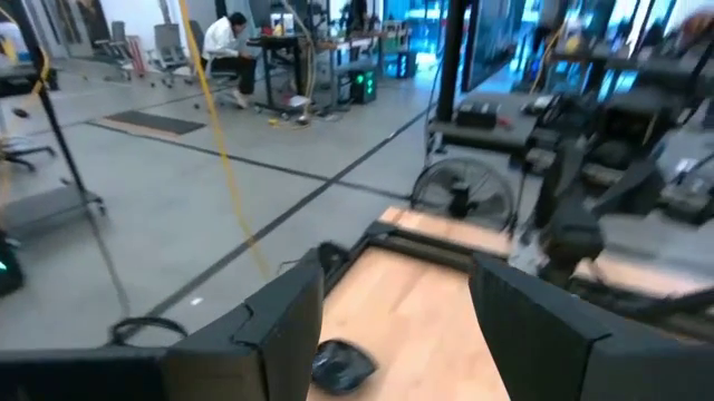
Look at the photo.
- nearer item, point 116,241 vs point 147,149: point 116,241
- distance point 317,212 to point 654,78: 2.23 m
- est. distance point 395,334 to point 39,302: 2.03 m
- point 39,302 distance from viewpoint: 1.76 m
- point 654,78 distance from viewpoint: 0.39 m
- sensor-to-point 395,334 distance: 0.57 m
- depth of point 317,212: 2.52 m
